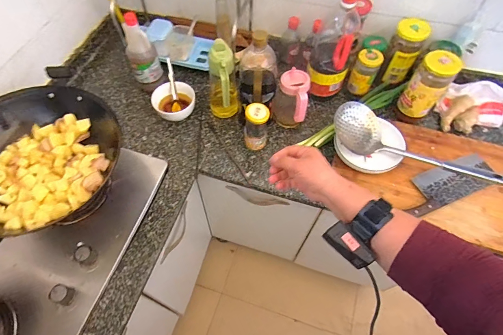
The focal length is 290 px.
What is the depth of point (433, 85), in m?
0.706
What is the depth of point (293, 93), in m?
0.723
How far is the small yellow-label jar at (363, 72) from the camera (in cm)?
82.0
